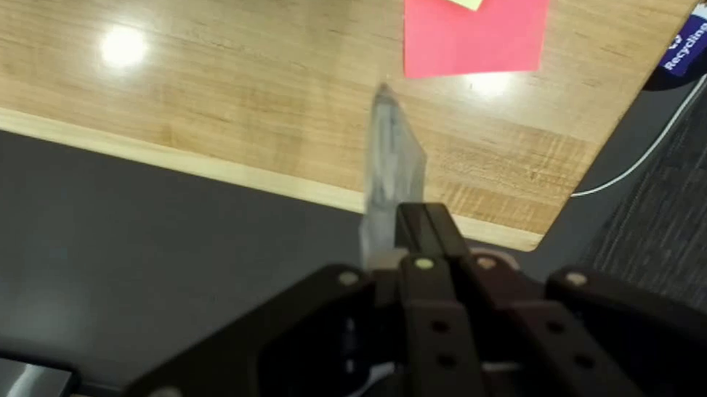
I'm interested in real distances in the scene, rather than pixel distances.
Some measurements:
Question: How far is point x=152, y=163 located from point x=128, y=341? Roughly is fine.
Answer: It comes to 198 centimetres.

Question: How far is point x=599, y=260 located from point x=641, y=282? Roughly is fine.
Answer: It comes to 17 centimetres.

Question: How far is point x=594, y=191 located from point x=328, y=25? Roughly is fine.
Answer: It comes to 145 centimetres.

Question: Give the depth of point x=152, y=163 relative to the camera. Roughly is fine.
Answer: Its depth is about 37 centimetres.

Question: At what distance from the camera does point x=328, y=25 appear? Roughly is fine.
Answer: That's 30 centimetres.

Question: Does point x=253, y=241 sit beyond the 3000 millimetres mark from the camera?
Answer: nope

